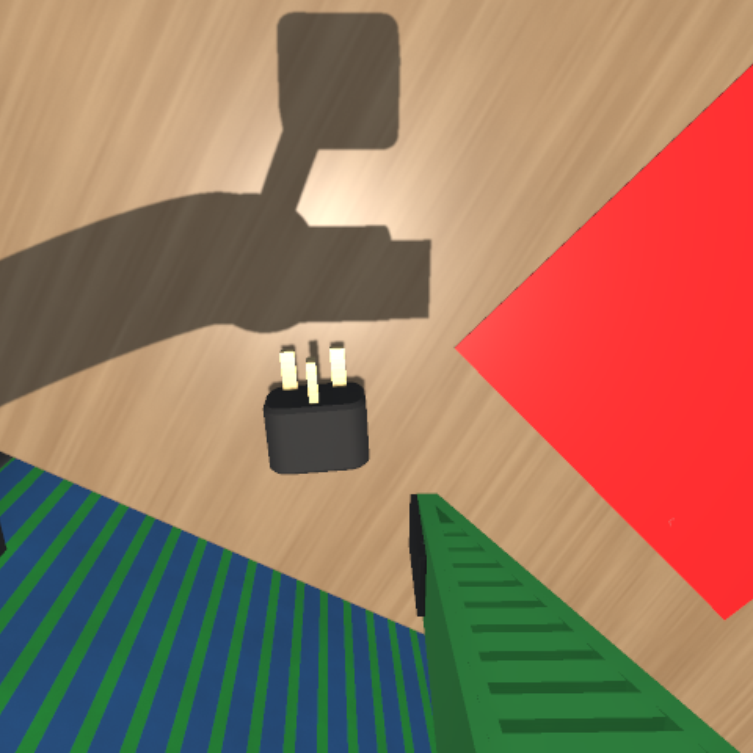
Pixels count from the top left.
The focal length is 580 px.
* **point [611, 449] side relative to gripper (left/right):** right
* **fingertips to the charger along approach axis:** 13 centimetres
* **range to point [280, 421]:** 24 centimetres
